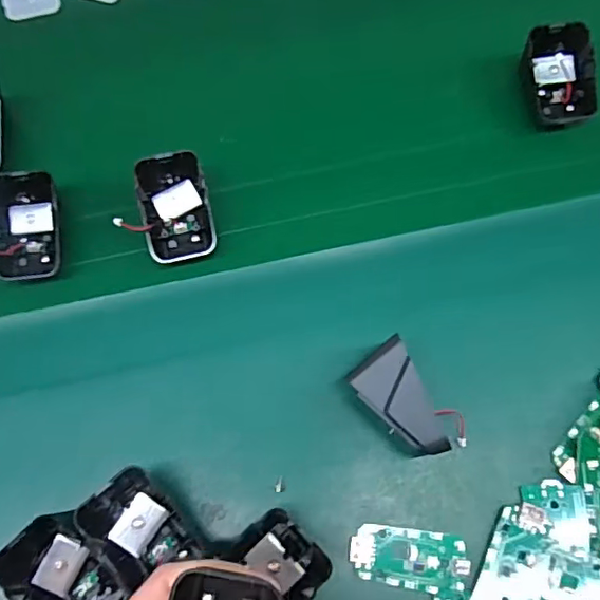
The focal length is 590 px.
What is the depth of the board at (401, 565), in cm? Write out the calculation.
Edge pixels: (348, 553), (471, 569)
Real size ≈ 6.8 cm
Size in pixels = √((471 - 348)² + (569 - 553)²) = 124 px
Depth = focal length × real size / size in pixels = 590 × 6.8 / 124 = 32.4 cm
